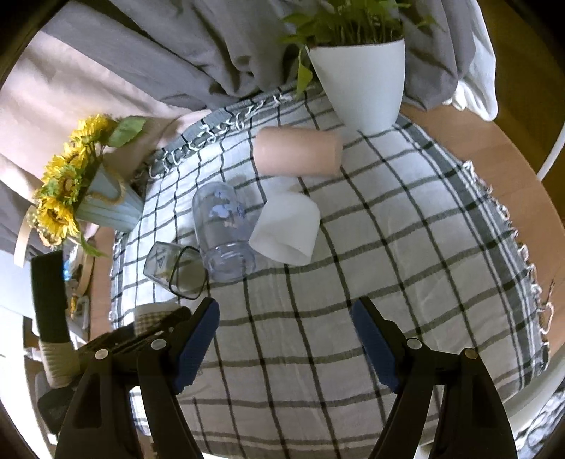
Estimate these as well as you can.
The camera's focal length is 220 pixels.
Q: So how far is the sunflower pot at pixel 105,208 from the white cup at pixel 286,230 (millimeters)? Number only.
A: 400
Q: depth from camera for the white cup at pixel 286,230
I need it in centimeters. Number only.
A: 20.5
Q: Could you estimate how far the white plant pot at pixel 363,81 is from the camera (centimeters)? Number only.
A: 20.4
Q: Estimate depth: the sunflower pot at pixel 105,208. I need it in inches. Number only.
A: 13.2
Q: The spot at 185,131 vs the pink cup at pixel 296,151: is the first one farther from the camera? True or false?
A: true
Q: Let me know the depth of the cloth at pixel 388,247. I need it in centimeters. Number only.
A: 22.2
